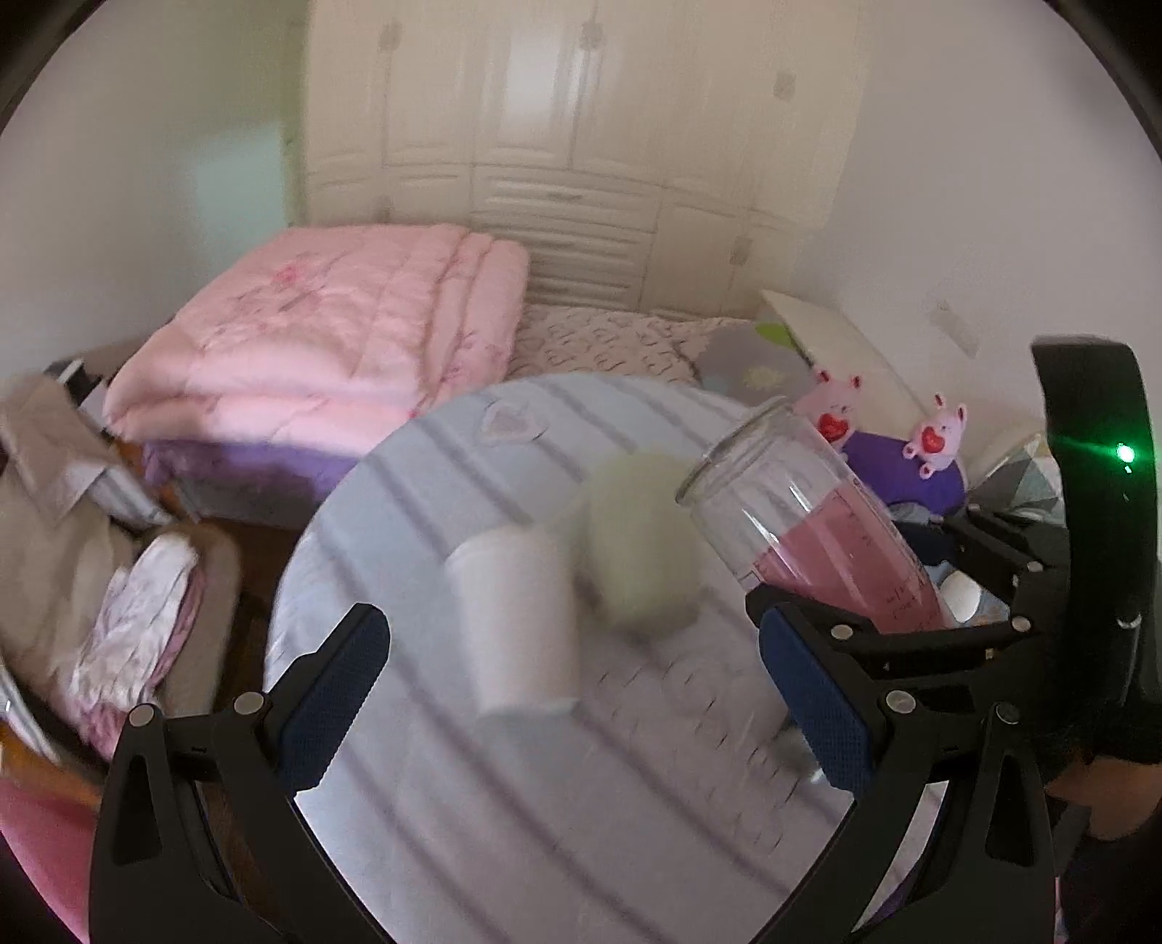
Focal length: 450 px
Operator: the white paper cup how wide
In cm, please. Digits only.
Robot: 6.6
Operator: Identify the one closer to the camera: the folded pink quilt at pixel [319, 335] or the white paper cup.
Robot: white paper cup
